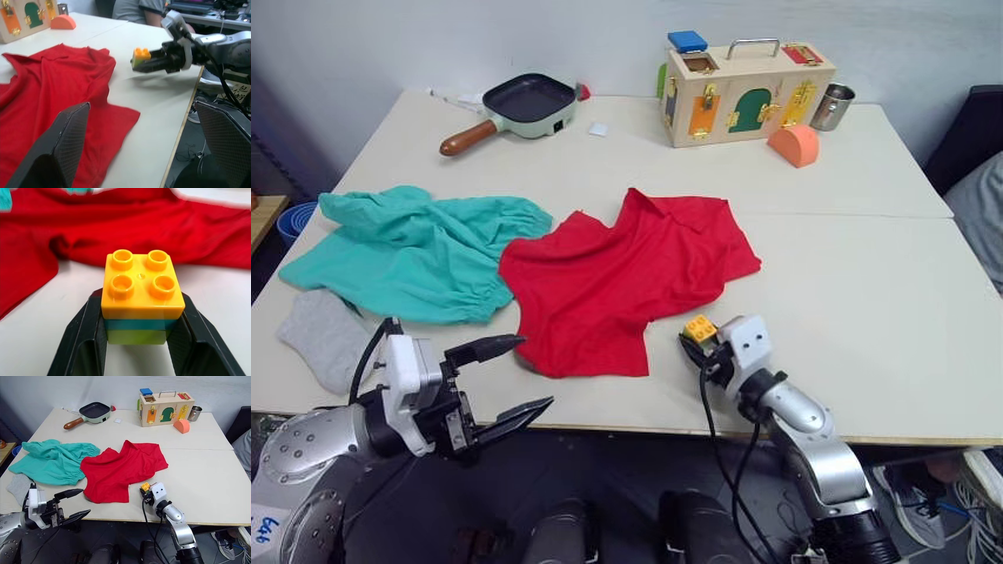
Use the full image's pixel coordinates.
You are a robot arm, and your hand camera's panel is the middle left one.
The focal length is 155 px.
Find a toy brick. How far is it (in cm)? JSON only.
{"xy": [141, 294], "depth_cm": 6.4}
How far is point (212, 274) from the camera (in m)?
0.153
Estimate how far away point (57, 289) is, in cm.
14.0
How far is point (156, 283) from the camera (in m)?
0.066
